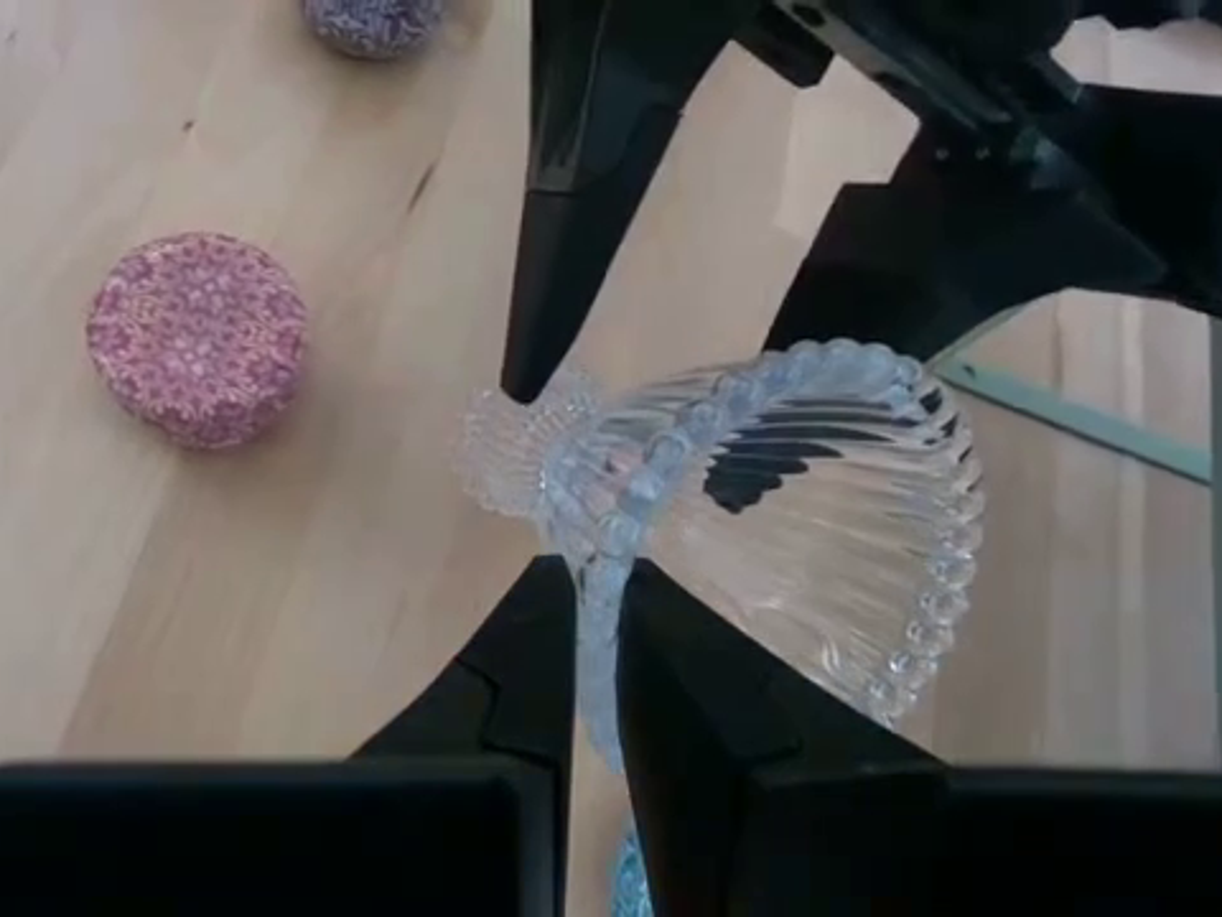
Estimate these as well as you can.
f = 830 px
the mauve patterned holder located at x=199, y=340 est. width	62 mm.
